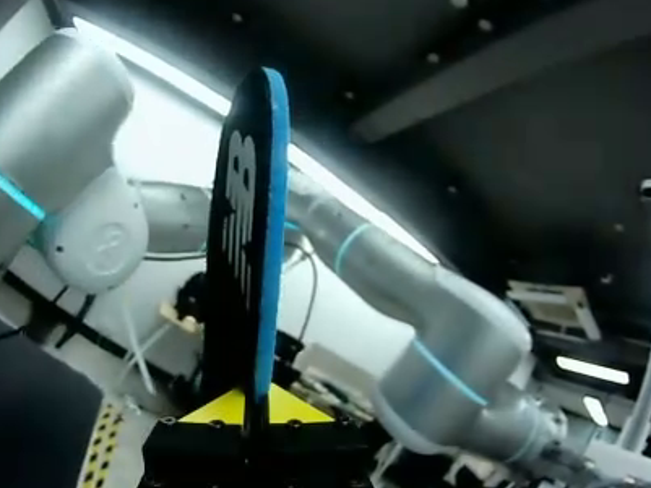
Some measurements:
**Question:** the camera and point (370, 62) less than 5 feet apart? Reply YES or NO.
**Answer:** NO

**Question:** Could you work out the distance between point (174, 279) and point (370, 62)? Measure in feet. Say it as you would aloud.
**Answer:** Eight feet

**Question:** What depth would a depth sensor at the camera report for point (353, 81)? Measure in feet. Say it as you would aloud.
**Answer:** Nine feet

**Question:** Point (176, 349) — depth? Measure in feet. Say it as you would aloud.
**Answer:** Nine feet

